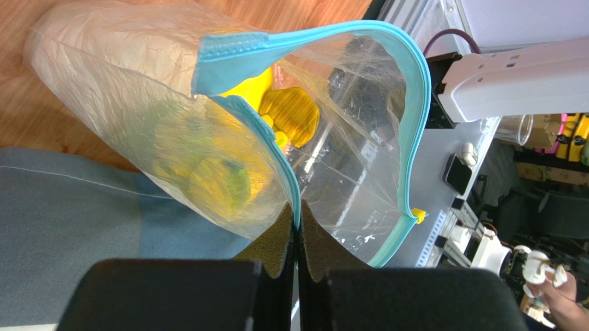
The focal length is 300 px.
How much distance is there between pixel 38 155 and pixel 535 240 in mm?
4131

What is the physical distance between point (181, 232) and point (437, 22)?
0.58 metres

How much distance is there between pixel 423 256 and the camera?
0.74 meters

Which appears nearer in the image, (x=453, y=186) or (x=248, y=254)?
(x=248, y=254)

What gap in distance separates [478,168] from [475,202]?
2.64 meters

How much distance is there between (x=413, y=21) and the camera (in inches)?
20.17

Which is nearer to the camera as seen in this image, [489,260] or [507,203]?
[489,260]

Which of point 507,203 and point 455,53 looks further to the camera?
point 507,203

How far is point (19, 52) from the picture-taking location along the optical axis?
0.723 feet

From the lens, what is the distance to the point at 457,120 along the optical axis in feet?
1.13

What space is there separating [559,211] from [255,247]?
3.65m

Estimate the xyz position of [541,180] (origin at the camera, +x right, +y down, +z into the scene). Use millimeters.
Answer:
(3097, 159, 3767)

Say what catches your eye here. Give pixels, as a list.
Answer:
- zip-top bag (104, 89)

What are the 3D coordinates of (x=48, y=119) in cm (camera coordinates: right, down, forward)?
(-20.3, -4.0, 23.9)

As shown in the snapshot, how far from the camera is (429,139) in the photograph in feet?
2.06

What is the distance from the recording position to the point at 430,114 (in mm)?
362

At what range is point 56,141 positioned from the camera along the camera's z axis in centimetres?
24.5

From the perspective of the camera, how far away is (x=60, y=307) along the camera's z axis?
157 mm
